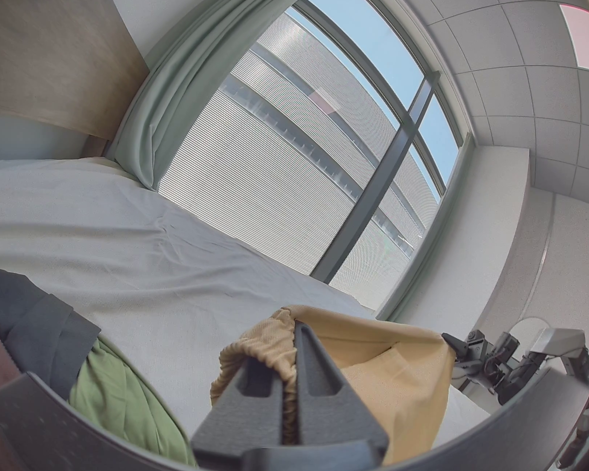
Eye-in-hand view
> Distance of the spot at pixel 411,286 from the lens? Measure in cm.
Approximately 180.9 cm.
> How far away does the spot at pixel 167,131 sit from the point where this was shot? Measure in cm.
69.1 cm or so.
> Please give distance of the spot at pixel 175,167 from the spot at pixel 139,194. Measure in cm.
Best guess: 32.5 cm.
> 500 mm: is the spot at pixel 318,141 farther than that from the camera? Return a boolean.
true
